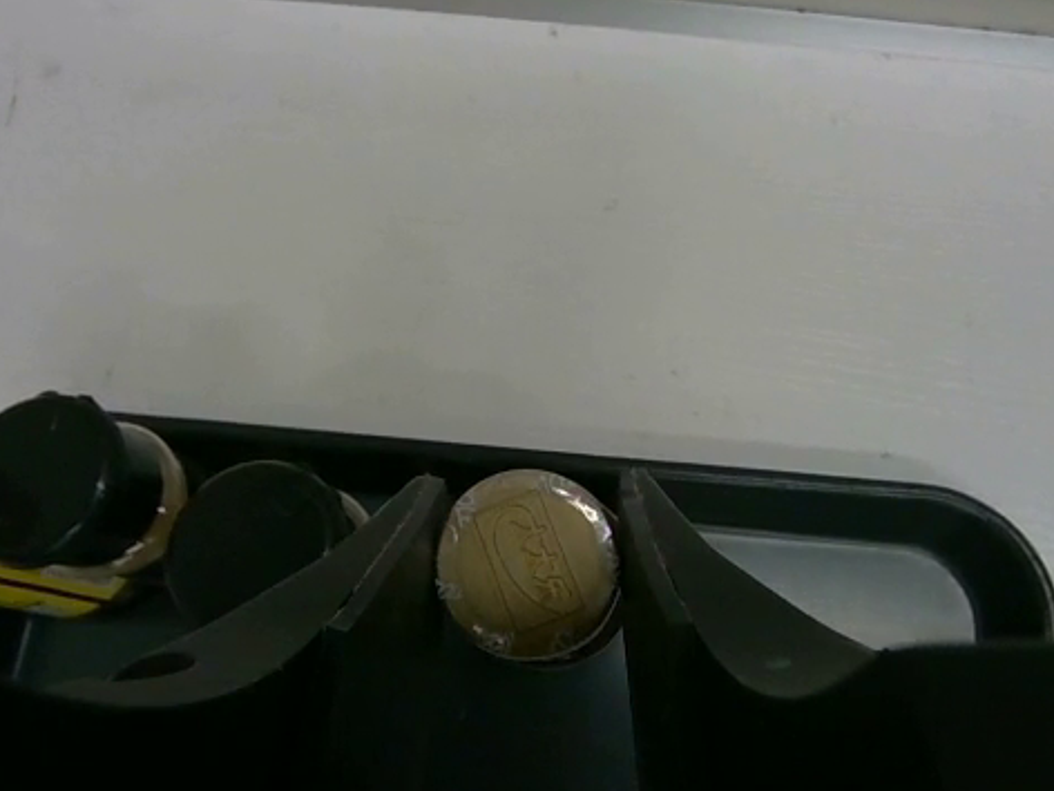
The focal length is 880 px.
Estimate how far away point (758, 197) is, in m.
0.328
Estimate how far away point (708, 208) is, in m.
0.328
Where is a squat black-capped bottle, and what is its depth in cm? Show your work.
Position in the image: (70, 490)
Edge pixels: (37, 569), (101, 409)
Apparent size = √((101 − 37)² + (569 − 409)²) = 172 px
Real size ≈ 3.8 cm
Depth = focal length × real size ÷ apparent size = 880 × 3.8 ÷ 172 = 19.4 cm
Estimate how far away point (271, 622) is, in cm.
8.5
